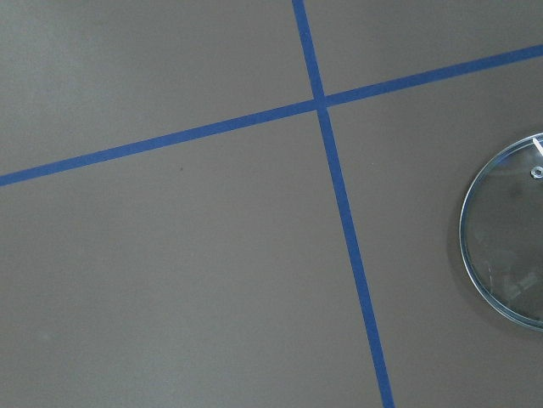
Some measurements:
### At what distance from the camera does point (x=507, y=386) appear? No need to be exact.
35 centimeters

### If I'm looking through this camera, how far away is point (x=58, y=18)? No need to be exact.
38 centimeters

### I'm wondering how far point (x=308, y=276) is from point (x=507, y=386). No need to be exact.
20 centimeters

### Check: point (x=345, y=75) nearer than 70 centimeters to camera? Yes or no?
yes

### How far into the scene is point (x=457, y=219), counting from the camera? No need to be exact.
35 centimeters

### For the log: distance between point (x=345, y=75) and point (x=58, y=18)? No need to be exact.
28 centimeters

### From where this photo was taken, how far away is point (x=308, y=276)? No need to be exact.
36 centimeters

